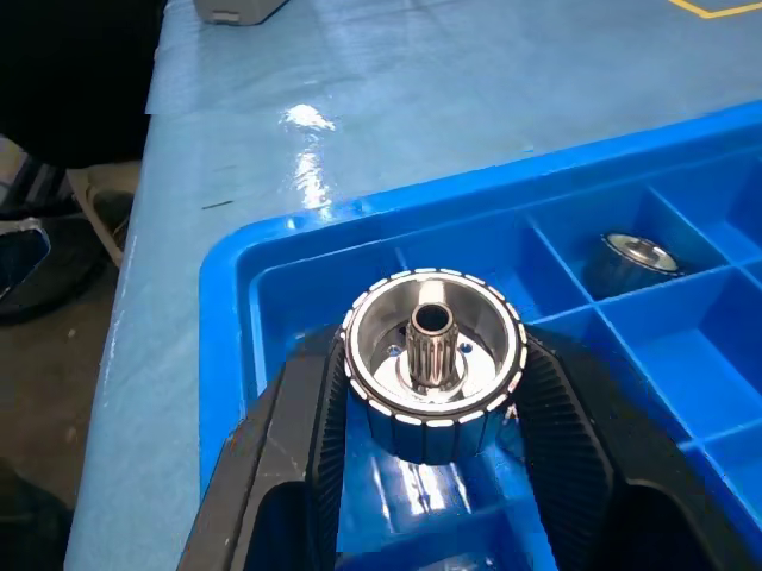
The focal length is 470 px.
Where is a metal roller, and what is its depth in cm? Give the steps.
Position in the image: (433, 362)
Edges: (397, 273), (480, 449)
Apparent size = √((480 − 397)² + (449 − 273)²) = 195 px
True size ≈ 3.8 cm
Depth = focal length × true size ÷ apparent size = 470 × 3.8 ÷ 195 = 9.2 cm
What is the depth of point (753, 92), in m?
0.29
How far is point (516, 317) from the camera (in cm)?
9.0
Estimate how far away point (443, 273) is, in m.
0.10
